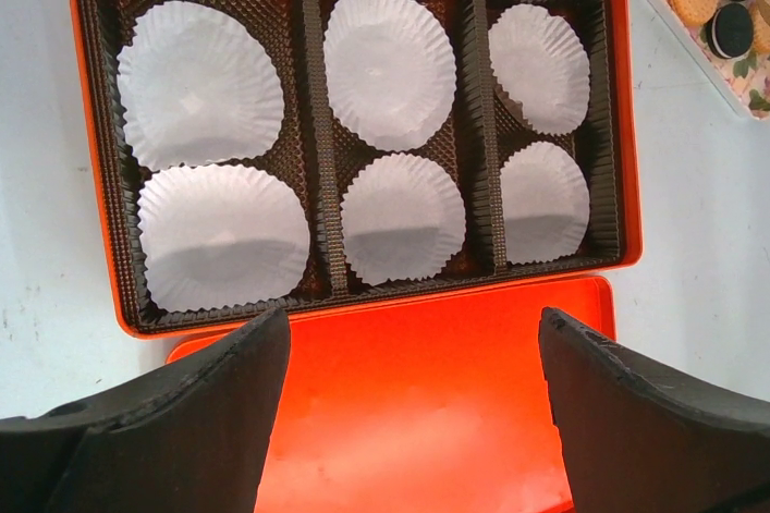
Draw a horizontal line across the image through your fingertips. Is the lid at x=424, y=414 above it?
no
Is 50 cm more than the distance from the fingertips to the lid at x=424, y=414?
yes
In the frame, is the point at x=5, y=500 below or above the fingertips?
below
